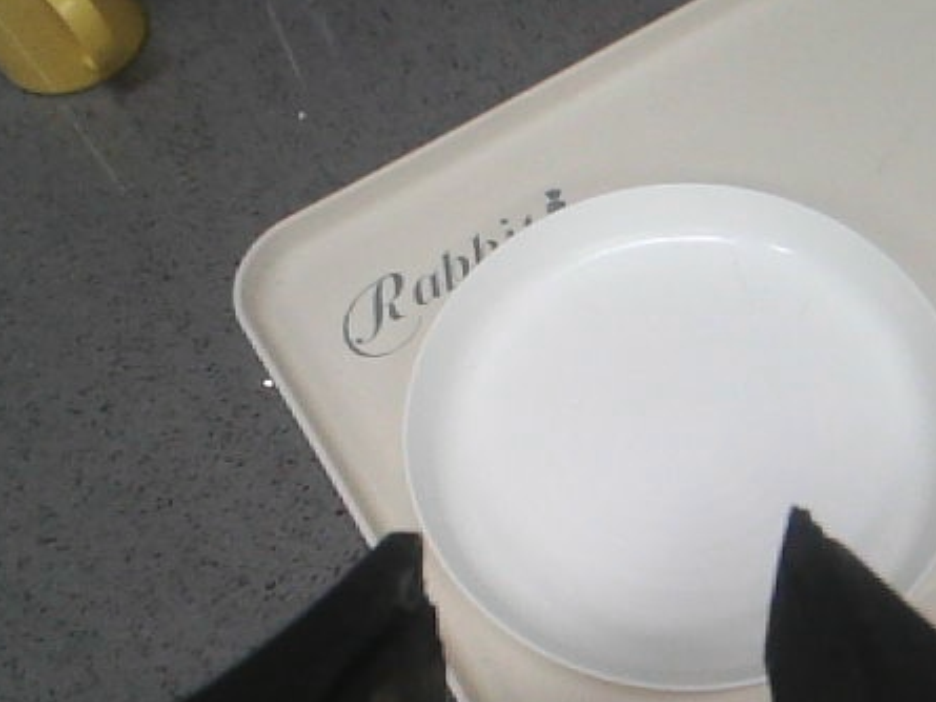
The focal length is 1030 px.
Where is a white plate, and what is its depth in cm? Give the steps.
Location: (680, 362)
Edge pixels: (449, 572), (915, 290)
Span in the image = √((915 − 449)² + (572 − 290)²) = 545 px
Real span ≈ 18.2 cm
Distance from the camera = focal length × real span / span in the image = 1030 × 18.2 / 545 = 34.4 cm
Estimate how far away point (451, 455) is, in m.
0.347
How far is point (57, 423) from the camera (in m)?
0.375
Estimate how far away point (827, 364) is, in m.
0.358
